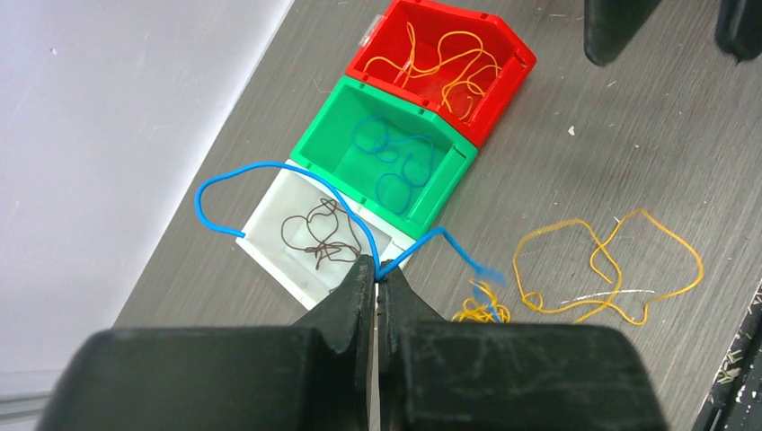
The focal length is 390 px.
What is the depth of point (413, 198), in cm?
46.9
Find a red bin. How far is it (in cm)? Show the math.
Location: (438, 18)
Endpoints: (378, 21), (511, 95)
Apparent size = sqrt((511 - 378)**2 + (95 - 21)**2) = 152 px
True size ~ 18.2 cm
Depth = focal length * true size / apparent size = 390 * 18.2 / 152 = 46.7 cm
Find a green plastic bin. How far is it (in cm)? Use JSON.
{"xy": [366, 121], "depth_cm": 51.7}
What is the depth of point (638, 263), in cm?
35.8
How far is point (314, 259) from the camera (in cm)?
49.9
